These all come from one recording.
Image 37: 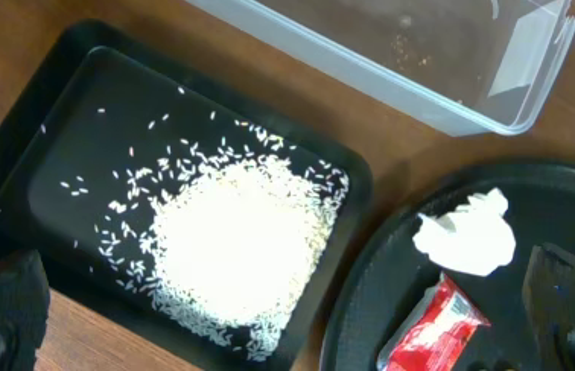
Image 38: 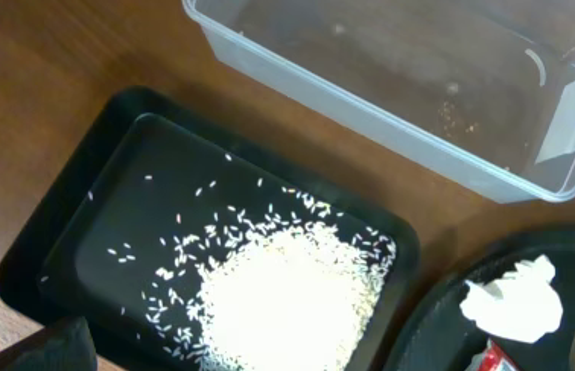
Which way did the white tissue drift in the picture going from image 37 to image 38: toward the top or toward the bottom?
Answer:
Toward the bottom
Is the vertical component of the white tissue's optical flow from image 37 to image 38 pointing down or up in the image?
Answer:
Down
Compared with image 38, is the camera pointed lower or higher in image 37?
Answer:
Lower
